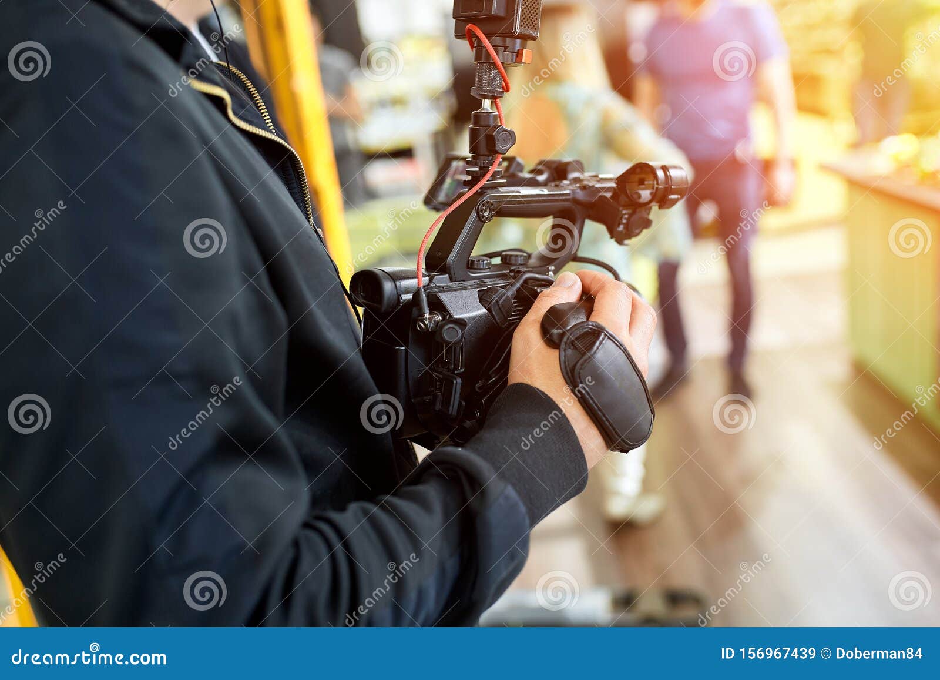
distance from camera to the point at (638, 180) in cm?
97.1
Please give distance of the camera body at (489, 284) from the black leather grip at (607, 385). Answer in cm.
15.8
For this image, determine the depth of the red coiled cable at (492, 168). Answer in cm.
90.5
